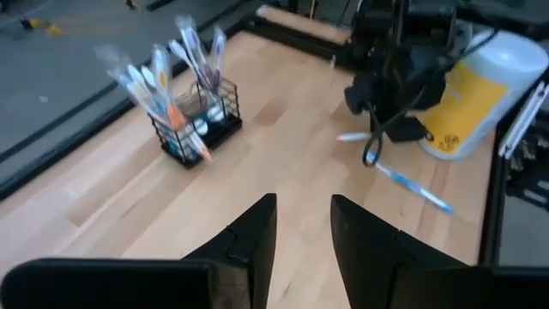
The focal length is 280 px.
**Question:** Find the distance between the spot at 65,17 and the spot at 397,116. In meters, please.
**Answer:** 3.22 m.

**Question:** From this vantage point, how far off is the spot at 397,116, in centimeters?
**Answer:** 44 cm.

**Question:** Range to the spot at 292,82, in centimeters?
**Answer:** 69 cm.

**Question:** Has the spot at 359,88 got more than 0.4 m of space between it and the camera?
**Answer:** Yep.

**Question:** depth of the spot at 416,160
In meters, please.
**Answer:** 0.55 m.

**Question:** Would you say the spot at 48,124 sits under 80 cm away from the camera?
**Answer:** Nope.

